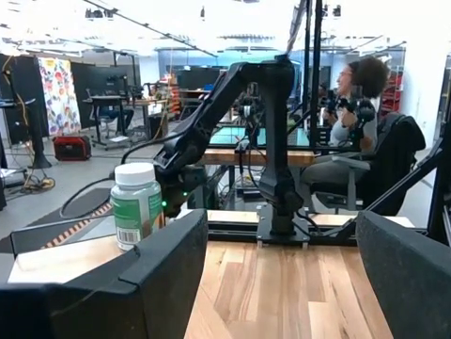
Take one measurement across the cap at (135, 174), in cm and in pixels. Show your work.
Physical size ≈ 4.8 cm
Edge pixels: (115, 174), (154, 174)
Apparent size = 154 - 115 = 39 px
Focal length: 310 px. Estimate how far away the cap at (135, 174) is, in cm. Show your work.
Distance from the camera = focal length · physical size / apparent size = 310 · 4.8 / 39 = 38.2 cm
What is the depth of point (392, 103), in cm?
504.5
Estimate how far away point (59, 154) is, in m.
4.76
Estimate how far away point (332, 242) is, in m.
0.74
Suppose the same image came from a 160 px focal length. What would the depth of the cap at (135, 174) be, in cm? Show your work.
Distance from the camera = focal length · physical size / apparent size = 160 · 4.8 / 39 = 19.7 cm
